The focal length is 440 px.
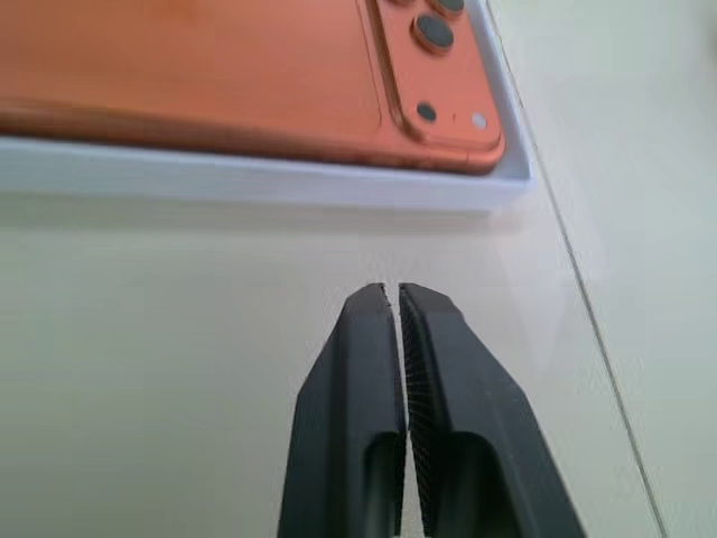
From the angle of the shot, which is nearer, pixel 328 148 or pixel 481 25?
pixel 328 148

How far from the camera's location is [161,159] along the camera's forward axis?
0.347ft

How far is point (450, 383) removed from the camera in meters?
0.064

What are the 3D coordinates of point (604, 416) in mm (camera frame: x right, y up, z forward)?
(91, -53, 158)

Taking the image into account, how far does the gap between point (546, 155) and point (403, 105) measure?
9.2 cm

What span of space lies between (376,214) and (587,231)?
4.13 inches

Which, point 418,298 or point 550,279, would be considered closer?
point 418,298

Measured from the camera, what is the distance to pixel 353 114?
0.442ft

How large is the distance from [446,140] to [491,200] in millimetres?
32

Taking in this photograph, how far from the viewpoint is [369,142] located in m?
0.133

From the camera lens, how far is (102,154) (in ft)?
0.331

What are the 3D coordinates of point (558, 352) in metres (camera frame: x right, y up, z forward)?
(0.075, -0.030, 0.159)

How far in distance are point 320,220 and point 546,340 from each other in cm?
9.2

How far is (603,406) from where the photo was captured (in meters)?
0.160

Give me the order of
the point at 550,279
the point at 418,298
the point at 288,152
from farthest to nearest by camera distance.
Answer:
the point at 550,279
the point at 288,152
the point at 418,298

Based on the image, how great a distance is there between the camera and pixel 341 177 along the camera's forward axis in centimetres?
12.8

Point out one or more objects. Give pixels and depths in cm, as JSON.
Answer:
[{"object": "box wall", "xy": [259, 181], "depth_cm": 12.0}]

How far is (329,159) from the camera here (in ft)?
0.429
